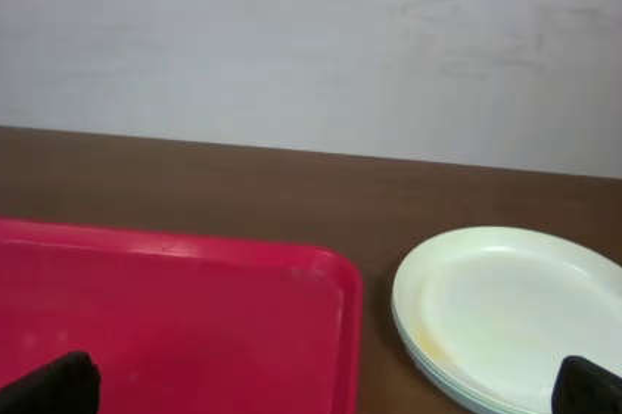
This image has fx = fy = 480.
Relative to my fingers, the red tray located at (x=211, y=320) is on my left.
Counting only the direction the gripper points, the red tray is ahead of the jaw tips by 8 in.
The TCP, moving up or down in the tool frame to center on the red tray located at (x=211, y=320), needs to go 6 in down.
